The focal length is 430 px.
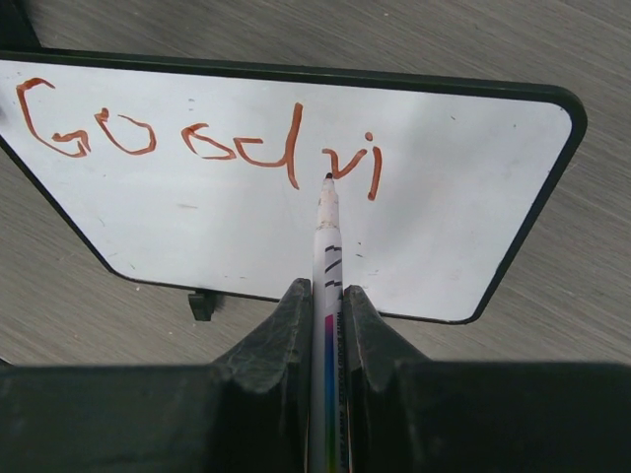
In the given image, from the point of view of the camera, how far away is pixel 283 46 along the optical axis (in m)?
0.359

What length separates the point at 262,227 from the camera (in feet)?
0.885

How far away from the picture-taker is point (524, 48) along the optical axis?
330 mm

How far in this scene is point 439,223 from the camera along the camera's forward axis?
0.239m

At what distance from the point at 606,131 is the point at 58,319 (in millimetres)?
503

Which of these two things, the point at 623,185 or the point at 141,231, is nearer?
the point at 141,231

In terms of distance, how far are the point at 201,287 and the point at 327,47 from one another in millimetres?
223

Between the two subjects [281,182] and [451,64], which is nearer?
[281,182]

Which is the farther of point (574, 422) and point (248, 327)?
point (248, 327)

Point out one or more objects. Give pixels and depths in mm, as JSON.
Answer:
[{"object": "white marker", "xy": [326, 236], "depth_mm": 145}]

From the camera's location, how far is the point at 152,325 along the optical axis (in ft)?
1.285

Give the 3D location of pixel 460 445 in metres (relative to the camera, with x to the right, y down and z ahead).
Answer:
(0.010, 0.015, 0.029)

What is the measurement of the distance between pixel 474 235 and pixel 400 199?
0.049 metres

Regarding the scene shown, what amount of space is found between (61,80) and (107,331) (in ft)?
0.859

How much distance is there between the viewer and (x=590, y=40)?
322 millimetres

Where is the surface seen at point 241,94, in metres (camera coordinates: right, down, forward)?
(-0.032, -0.063, 0.190)

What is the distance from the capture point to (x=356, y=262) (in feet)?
0.931

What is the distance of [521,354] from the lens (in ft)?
1.139
